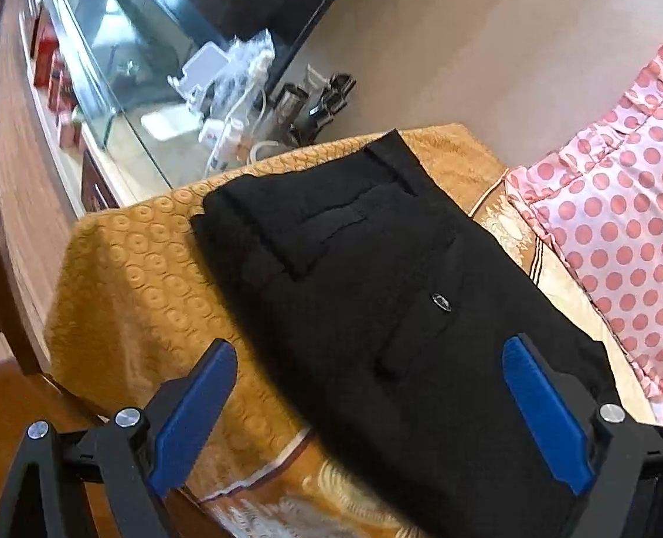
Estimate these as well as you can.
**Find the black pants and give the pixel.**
(390, 306)

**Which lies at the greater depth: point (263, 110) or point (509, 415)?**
Point (263, 110).

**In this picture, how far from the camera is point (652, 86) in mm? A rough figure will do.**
355mm.

